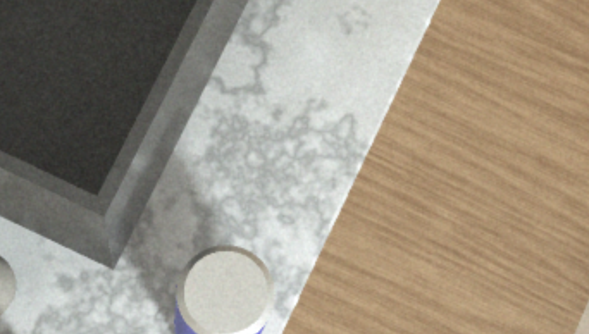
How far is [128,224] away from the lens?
3.094ft

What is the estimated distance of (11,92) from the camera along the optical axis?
998mm

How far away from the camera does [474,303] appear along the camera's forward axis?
71.60 inches

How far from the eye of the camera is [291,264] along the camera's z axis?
0.991 meters

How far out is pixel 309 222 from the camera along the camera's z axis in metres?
0.998
